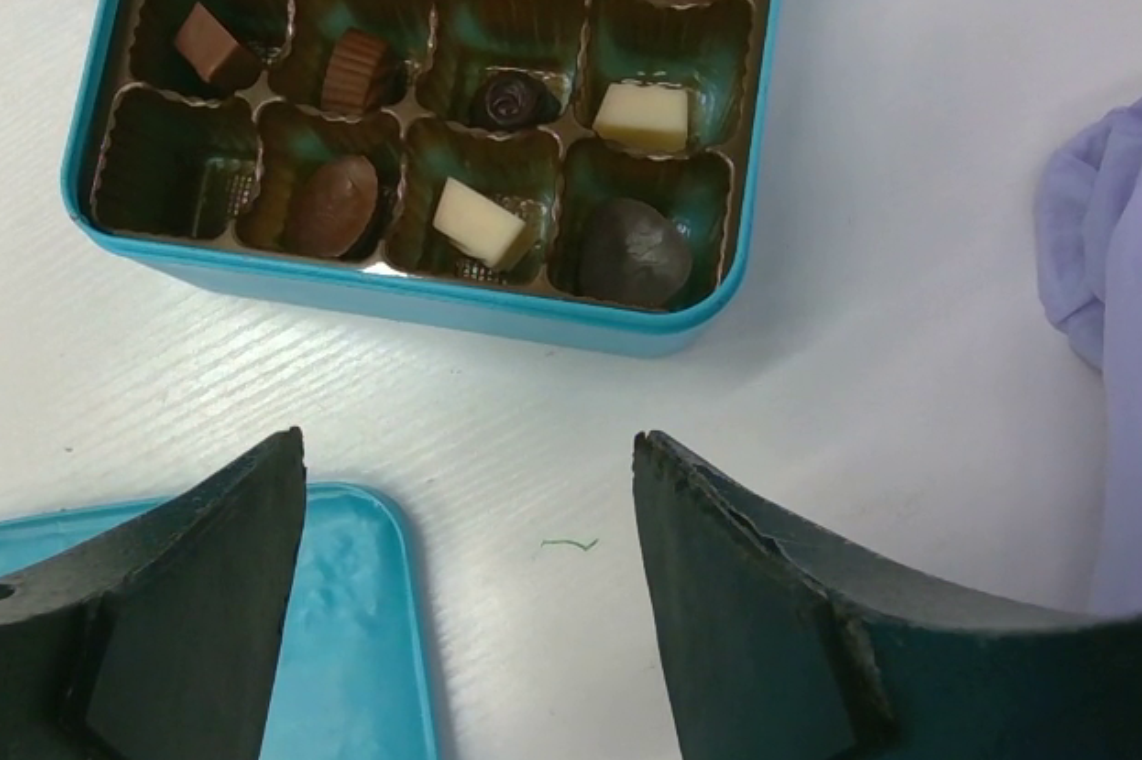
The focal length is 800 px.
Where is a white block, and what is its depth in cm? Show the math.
Position in the image: (642, 116)
Endpoints: (599, 113), (688, 121)
Apparent size = √((688 − 599)² + (121 − 113)²) = 89 px
Real size ≈ 2.5 cm
Depth = focal length × real size ÷ apparent size = 800 × 2.5 ÷ 89 = 22.5 cm
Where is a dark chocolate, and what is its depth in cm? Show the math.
Position in the image: (636, 262)
Endpoints: (581, 241), (692, 265)
Apparent size = √((692 − 581)² + (265 − 241)²) = 114 px
Real size ≈ 3.2 cm
Depth = focal length × real size ÷ apparent size = 800 × 3.2 ÷ 114 = 22.5 cm
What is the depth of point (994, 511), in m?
0.223
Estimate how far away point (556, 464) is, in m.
0.244
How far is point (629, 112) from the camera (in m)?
0.223
